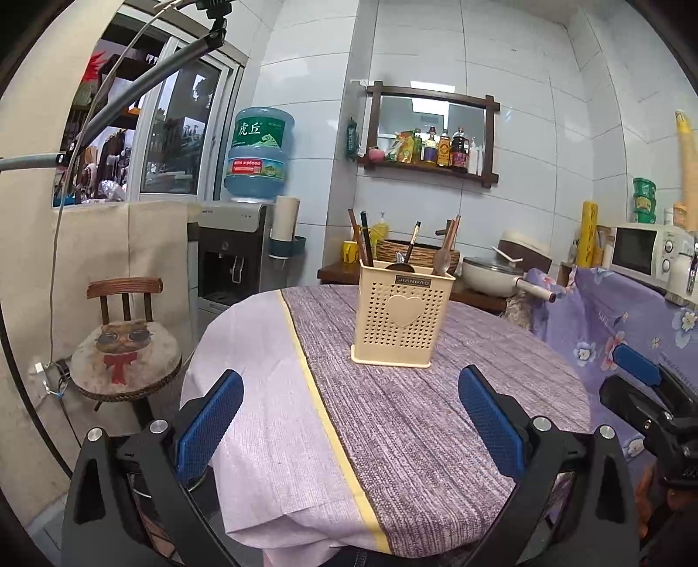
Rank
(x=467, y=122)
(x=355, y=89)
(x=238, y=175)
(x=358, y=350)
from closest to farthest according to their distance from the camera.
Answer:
(x=358, y=350) → (x=238, y=175) → (x=355, y=89) → (x=467, y=122)

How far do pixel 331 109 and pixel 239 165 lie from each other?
0.474 metres

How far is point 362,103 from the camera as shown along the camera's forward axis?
1210 millimetres

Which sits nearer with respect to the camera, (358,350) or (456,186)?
(358,350)

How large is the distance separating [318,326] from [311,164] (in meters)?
0.822

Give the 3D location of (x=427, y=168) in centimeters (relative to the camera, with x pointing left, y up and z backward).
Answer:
(-39.5, 63.1, -121.4)

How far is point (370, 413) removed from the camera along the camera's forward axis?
29.6 cm

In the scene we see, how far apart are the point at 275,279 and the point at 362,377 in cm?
81.2

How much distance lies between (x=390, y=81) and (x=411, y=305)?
151.5cm

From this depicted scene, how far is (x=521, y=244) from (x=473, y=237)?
30.7 cm

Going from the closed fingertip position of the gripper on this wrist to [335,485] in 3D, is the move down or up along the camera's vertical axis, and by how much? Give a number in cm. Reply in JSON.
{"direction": "down", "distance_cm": 13.2}

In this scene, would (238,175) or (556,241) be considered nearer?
(238,175)

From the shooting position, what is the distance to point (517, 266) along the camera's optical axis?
981 mm

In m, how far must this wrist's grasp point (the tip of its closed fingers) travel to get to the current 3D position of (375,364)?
0.289

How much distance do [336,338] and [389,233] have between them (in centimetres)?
104.9

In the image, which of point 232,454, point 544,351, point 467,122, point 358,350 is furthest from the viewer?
point 467,122

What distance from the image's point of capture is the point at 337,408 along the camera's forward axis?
0.299m

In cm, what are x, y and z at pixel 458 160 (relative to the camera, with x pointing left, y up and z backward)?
(-53.8, 65.7, -113.5)

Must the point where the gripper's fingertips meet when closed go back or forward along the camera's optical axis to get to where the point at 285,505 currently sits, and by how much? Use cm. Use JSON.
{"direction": "forward", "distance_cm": 3.4}

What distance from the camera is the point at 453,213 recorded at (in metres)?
1.312

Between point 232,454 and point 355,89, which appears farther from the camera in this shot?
point 355,89

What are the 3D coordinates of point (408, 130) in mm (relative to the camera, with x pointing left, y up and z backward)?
(-327, 900, -1259)

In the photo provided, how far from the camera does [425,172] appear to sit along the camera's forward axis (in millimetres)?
1298

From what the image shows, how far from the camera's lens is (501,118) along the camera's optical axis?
3.597ft

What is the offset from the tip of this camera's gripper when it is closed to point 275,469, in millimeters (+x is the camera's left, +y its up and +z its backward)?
(67, -124, -66)

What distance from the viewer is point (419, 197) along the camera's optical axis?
1339mm

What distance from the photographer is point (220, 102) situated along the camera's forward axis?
87.7 centimetres
